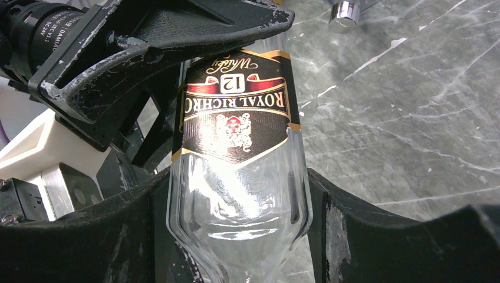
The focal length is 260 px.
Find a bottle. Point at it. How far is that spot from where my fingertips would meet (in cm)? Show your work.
Where the fingertips would meet: at (244, 172), depth ≈ 14.9 cm
Bottle: at (240, 209), depth ≈ 10.6 cm
Ahead = object depth - fingertip depth = 10.6 - 14.9 = -4.3 cm
Right of the fingertips ≈ 0.0 cm
Down from the fingertips ≈ 1.0 cm
Total distance = √(ahead² + right² + down²) = √((-4.3)² + 0.0² + 1.0²) = 4.4 cm
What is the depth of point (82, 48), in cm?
10.5
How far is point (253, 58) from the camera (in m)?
0.13
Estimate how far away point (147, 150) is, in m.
0.19
